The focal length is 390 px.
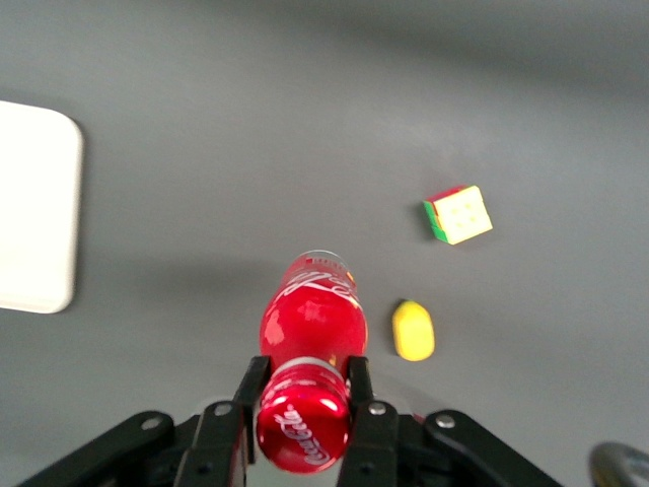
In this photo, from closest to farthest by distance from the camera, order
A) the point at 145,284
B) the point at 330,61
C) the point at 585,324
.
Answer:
1. the point at 330,61
2. the point at 145,284
3. the point at 585,324

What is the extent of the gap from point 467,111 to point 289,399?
49.9cm

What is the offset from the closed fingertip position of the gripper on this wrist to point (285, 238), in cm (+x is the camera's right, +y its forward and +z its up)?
(-5.0, 37.8, 6.0)

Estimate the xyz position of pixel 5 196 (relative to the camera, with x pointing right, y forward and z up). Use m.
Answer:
(-0.423, 0.505, 0.062)

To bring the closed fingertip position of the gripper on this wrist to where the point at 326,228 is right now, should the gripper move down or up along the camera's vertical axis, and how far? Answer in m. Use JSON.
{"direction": "up", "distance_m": 0.074}

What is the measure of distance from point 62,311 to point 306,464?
55.6 centimetres

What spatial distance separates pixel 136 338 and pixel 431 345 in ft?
1.340

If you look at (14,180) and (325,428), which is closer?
(325,428)

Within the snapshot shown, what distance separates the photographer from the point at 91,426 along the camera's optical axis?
0.565 m

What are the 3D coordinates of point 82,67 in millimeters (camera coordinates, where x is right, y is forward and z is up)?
(-310, 486, 222)

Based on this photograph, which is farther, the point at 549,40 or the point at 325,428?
the point at 549,40

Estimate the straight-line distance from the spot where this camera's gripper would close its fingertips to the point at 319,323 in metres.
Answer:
0.023

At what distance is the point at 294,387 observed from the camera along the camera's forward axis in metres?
0.116

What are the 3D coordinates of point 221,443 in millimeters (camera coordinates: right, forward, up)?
(-26, 95, -49)

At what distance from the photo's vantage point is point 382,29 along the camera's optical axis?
1.624 ft

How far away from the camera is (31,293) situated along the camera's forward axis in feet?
1.729

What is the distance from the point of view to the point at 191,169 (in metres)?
0.512

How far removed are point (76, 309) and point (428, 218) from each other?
1.647 feet

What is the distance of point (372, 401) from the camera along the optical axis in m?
0.112

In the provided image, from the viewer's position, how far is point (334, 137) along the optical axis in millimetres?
514

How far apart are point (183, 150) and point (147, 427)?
46.3cm

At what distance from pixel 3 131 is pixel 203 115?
25.3 centimetres

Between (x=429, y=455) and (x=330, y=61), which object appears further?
(x=330, y=61)

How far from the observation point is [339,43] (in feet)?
1.624

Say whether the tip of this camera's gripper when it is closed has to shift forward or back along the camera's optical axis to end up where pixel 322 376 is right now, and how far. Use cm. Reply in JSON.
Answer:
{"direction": "back", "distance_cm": 3.4}

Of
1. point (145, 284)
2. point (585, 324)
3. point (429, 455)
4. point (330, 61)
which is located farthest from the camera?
point (585, 324)

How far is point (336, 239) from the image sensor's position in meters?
0.536
